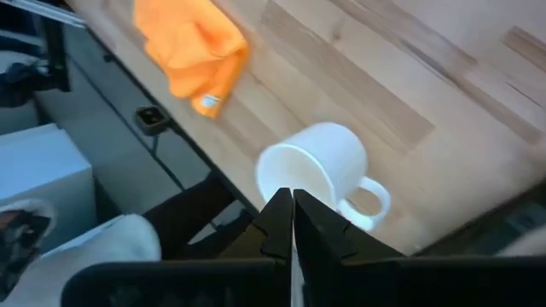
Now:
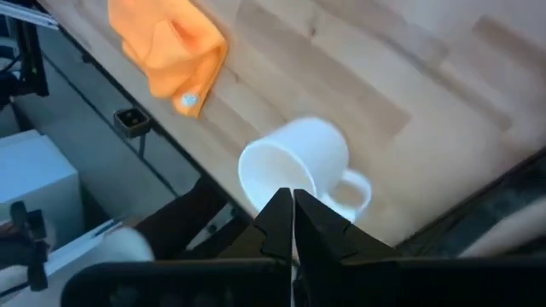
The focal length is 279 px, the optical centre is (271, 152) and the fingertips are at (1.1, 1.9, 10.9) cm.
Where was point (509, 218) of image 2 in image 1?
[533, 232]
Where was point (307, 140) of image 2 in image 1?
[327, 145]
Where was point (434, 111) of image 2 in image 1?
[458, 121]
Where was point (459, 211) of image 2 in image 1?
[480, 223]
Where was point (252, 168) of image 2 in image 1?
[271, 171]
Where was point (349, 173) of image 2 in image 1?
[367, 180]
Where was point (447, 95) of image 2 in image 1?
[472, 105]
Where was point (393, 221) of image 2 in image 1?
[410, 230]
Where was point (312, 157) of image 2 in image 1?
[332, 162]
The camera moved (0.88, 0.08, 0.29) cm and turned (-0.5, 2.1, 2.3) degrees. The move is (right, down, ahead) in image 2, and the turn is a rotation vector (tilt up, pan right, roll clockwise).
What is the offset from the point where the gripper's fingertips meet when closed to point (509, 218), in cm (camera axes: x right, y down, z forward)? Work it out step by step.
Same point in image 1: (533, 232)
Lens distortion: small
With the camera's turn undone = (533, 232) rotated by (0.5, -2.1, -2.3) degrees = (517, 217)
Parallax in x = 517 - 509 = 8 px, too small to triangulate
Depth by eye ≈ 22.4 cm
Right of the camera ≈ 19.4 cm
Down from the camera ≈ 5.4 cm
From the fingertips = (right, down, depth) - fingertips = (19.4, 5.4, 22.4) - (1.1, 1.9, 10.9) = (18.3, 3.5, 11.5) cm
Would closing now pinch that exact spot? no
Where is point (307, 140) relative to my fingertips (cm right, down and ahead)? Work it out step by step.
Same point in image 1: (327, 145)
Lens distortion: small
With the camera's turn undone = (327, 145) rotated by (0.5, -2.1, -2.3) degrees = (316, 141)
Parallax in x = 316 - 307 = 9 px, too small to triangulate
Depth by eye ≈ 25.1 cm
Right of the camera = (x - centre x) * depth / focal length = (307 - 271) * 25.1 / 279 = 3.2 cm
Down from the camera = (y - centre y) * depth / focal length = (140 - 152) * 25.1 / 279 = -1.1 cm
From the fingertips = (right, down, depth) - fingertips = (3.2, -1.1, 25.1) - (1.1, 1.9, 10.9) = (2.1, -3.0, 14.2) cm
Would closing now pinch that exact spot? no
